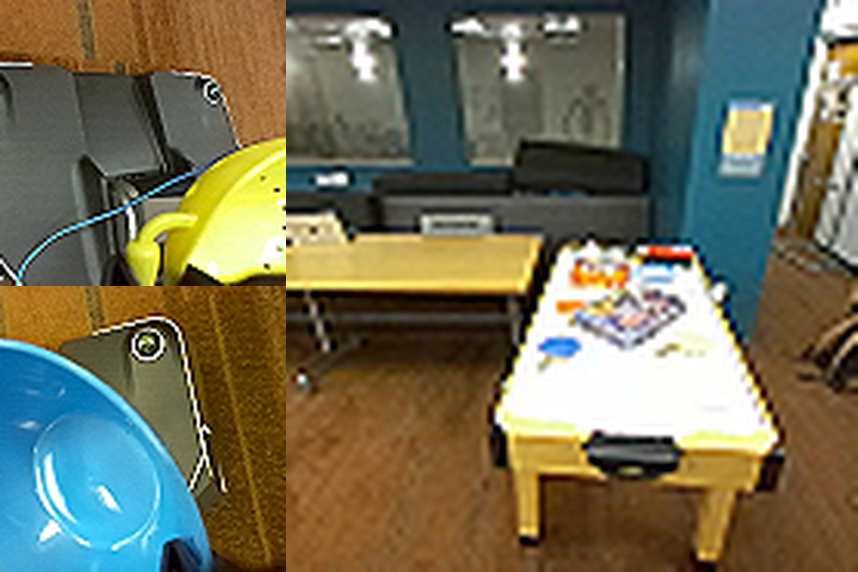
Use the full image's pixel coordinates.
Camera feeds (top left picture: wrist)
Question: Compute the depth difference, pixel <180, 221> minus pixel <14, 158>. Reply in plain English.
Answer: Roughly -0.298 meters.

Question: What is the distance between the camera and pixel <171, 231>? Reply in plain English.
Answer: Roughly 0.154 meters.

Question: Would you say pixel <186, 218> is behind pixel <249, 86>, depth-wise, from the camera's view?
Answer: No

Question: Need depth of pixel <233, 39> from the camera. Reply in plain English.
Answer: Depth: 1.338 meters.

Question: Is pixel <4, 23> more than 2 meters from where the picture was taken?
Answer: No

